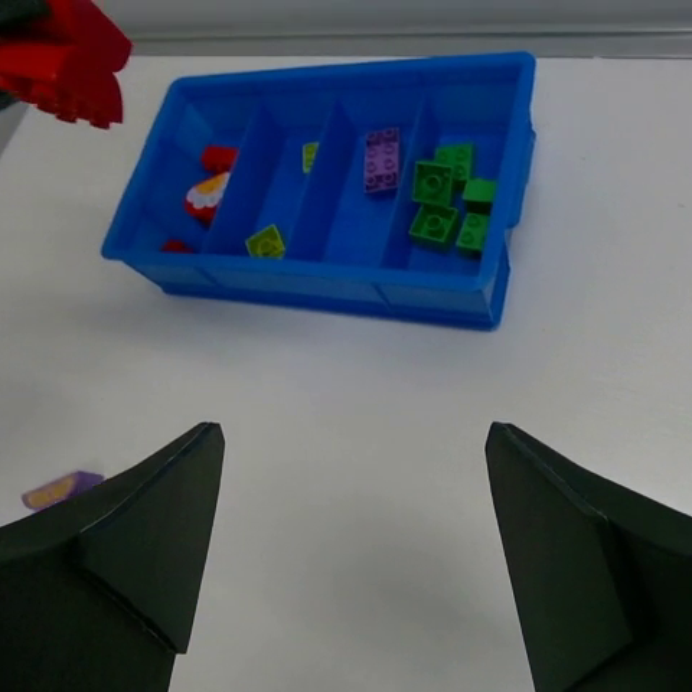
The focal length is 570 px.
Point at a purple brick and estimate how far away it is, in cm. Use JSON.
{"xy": [381, 144], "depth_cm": 51.0}
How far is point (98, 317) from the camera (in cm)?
58.7
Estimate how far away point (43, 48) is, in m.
0.214
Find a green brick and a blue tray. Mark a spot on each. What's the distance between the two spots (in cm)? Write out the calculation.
Green brick: pixel (433, 186), depth ≈ 46.6 cm
Blue tray: pixel (349, 107), depth ≈ 51.1 cm
Gap across the image ≈ 11.0 cm
Depth gap = 51.1 - 46.6 = 4.5 cm
Total distance = √(gap across the image² + depth gap²) = √(11.0² + 4.5²) = 11.9 cm
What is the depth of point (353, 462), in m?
0.441
